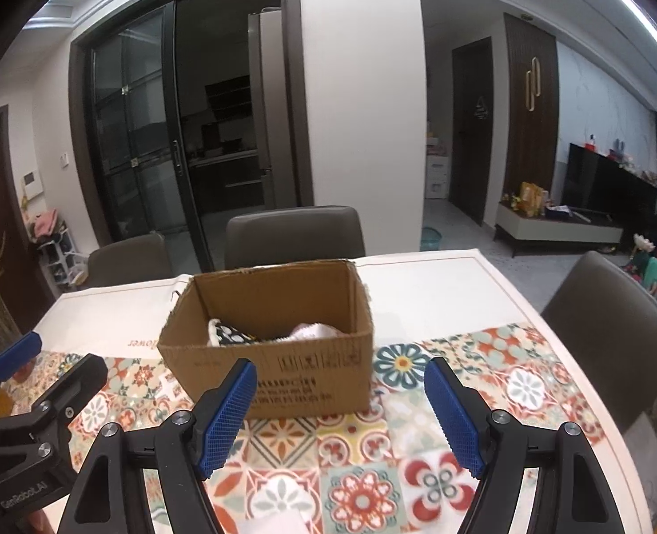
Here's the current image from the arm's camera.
Along the viewing direction, how far away is the pale pink-white cloth at [312, 330]?
A: 370 mm B: 662 mm
A
Distance of the spot at pixel [455, 320] from the lens?
A: 771 mm B: 275 mm C: 460 mm D: 1293 mm
C
Tell me if the spot at pixel [298, 269] is beyond 550 mm from the camera.
A: No B: Yes
A
